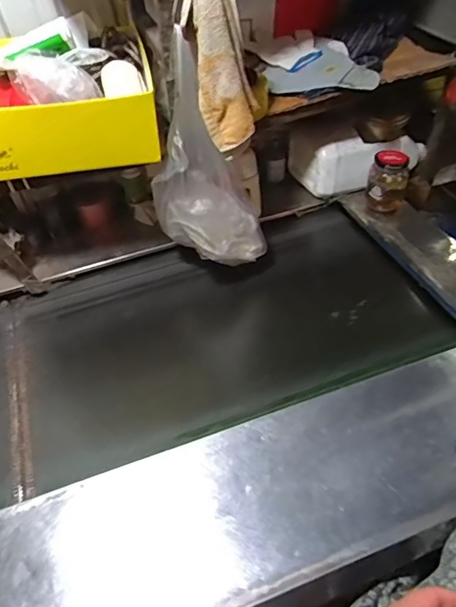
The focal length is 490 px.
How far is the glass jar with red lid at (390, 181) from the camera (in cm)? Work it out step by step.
Edges: (395, 149), (379, 213)
Actual span: about 14.5 cm
Apparent span = sqrt((395 - 379)^2 + (213 - 149)^2) = 66 px
Depth = focal length * actual span / apparent span = 490 * 14.5 / 66 = 107.7 cm
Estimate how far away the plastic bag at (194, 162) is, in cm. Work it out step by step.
Edges: (174, 27), (262, 255)
Actual span: about 42.3 cm
Apparent span = sqrt((262 - 174)^2 + (255 - 27)^2) = 244 px
Depth = focal length * actual span / apparent span = 490 * 42.3 / 244 = 84.9 cm
